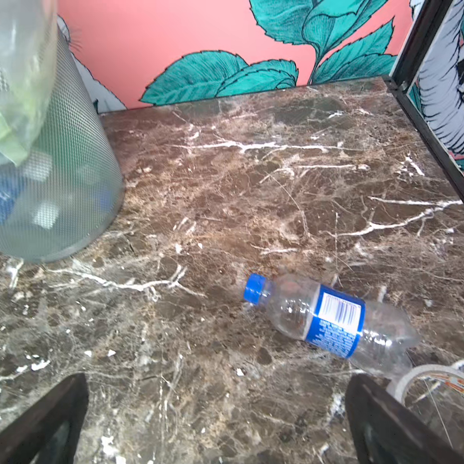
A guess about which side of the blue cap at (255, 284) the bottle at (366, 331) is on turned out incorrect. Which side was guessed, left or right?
left
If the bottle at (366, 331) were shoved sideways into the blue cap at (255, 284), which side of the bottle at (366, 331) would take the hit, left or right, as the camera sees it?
left
